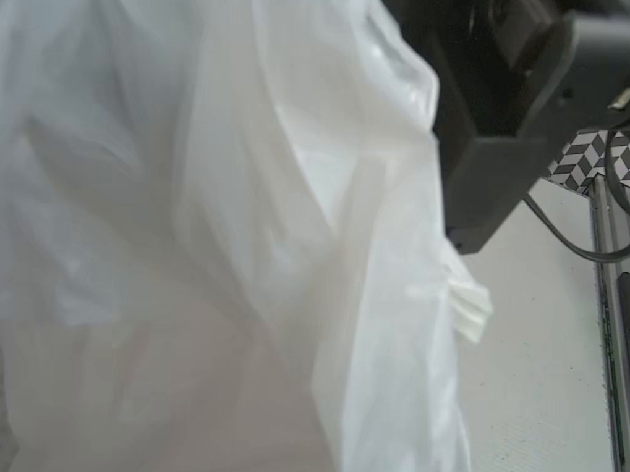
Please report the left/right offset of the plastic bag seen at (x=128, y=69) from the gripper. About 1.2 in to the left, I think.
